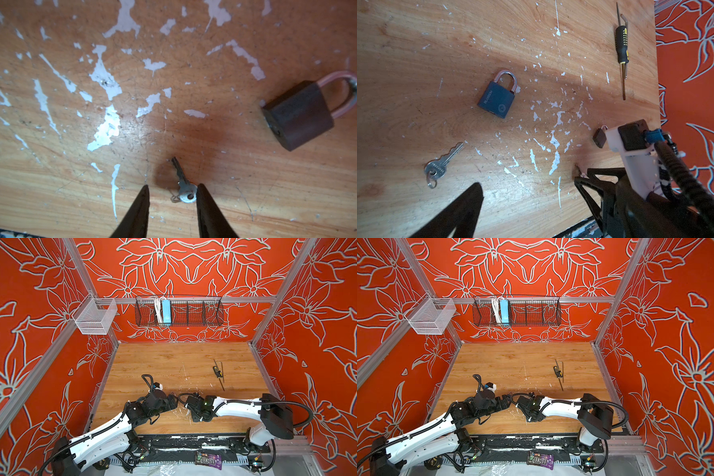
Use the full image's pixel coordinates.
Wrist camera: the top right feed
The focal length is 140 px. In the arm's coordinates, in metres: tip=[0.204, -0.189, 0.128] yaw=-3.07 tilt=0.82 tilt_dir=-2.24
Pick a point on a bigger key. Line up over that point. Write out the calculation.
Bigger key: at (442, 162)
Going straight down, the gripper lands at: (496, 158)
Gap right in the picture ~ -0.060 m
Gap up in the picture ~ 0.003 m
Picture right, in the arm's axes = (cos(yaw), sin(yaw)) = (cos(-3.07), sin(-3.07)) = (-0.997, -0.072)
Picture up, in the arm's axes = (-sin(yaw), cos(yaw)) = (0.072, -0.997)
Move = gap right * picture right + gap up * picture up = -0.060 * (-0.997, -0.072) + 0.003 * (0.072, -0.997) = (0.060, 0.001) m
Target = tip + move = (0.204, -0.189) + (0.060, 0.001) = (0.264, -0.188) m
Distance to move = sqrt(0.060**2 + 0.001**2) = 0.060 m
Lined up before the move (within 0.02 m)? 0.060 >= 0.02, so no
